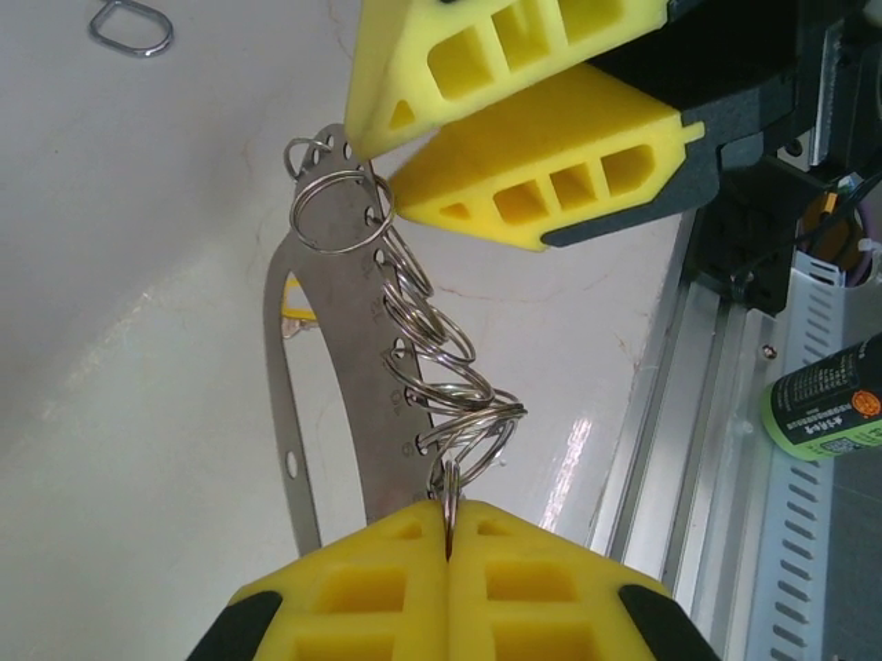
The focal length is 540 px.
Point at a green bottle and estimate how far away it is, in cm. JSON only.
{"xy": [827, 406], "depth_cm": 27.3}
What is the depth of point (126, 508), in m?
0.227
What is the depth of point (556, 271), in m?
0.330
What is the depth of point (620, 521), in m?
0.273
